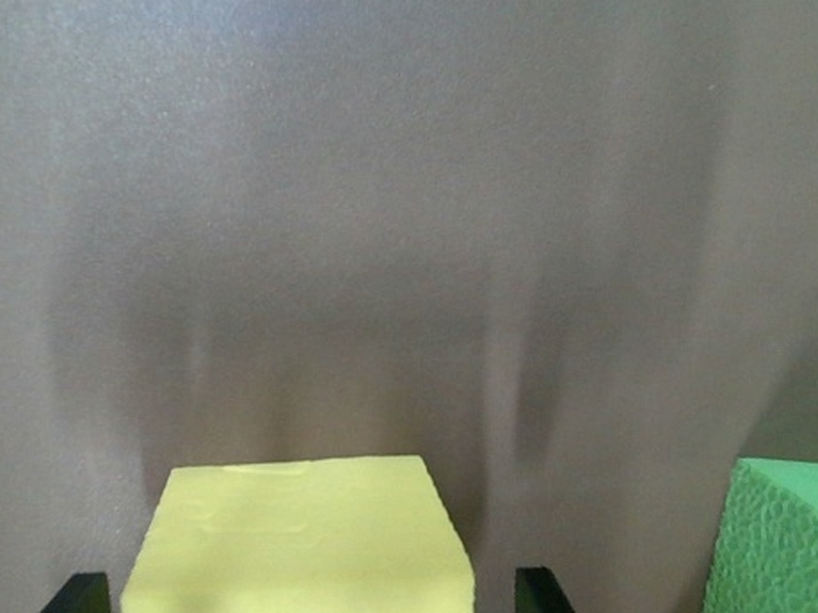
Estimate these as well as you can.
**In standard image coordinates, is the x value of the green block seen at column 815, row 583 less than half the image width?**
no

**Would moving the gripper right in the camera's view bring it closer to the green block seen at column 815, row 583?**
yes

